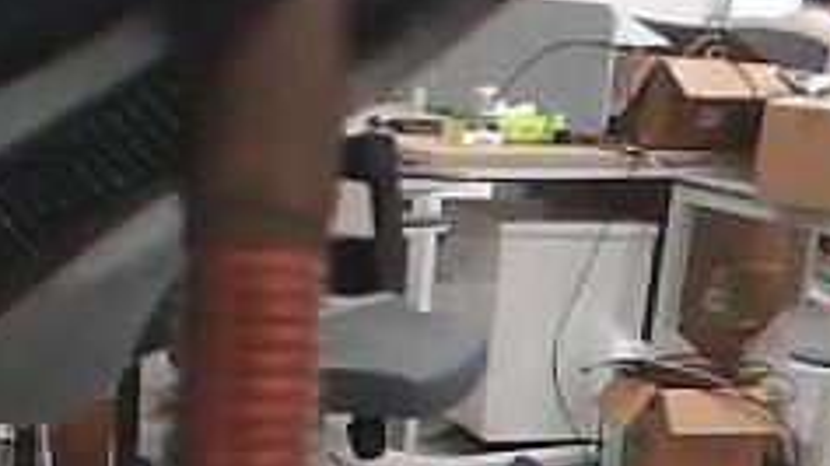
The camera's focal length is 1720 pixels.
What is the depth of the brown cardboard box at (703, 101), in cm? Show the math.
Physical size ≈ 18.9 cm
Opposite edges: (701, 148), (706, 60)
Apparent size = sqrt((706 - 701)^2 + (148 - 60)^2) = 88 px
Depth = focal length * physical size / apparent size = 1720 * 18.9 / 88 = 369.4 cm
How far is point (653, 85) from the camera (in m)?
3.77
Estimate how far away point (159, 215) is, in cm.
11.7
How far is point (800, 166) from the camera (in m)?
3.42
